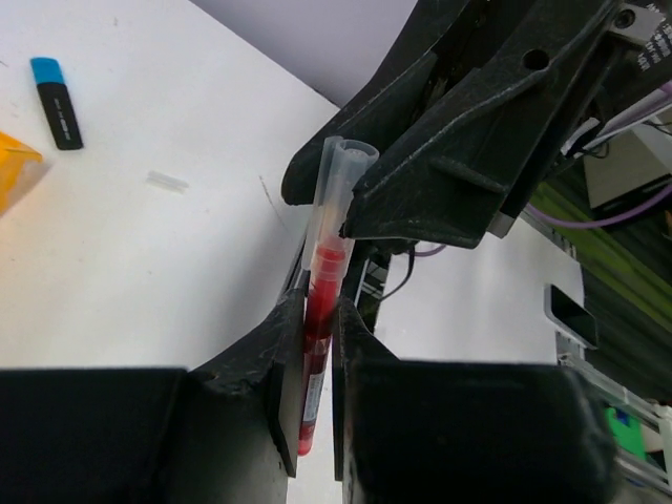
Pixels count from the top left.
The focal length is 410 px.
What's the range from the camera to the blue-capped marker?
~421 millimetres
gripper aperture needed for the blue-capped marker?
~28 millimetres
